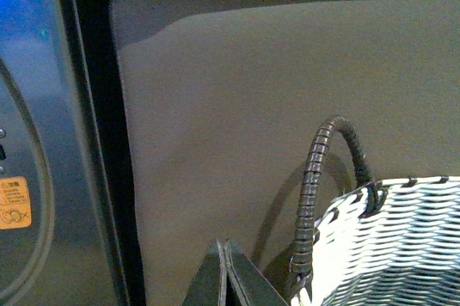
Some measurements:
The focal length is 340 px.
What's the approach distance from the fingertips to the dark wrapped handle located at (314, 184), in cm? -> 9.1 cm
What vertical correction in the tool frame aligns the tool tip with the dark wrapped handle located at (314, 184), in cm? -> Down 3.6 cm
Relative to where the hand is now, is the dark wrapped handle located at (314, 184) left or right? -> Right
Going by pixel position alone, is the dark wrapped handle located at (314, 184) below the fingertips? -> No
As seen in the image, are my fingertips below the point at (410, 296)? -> No
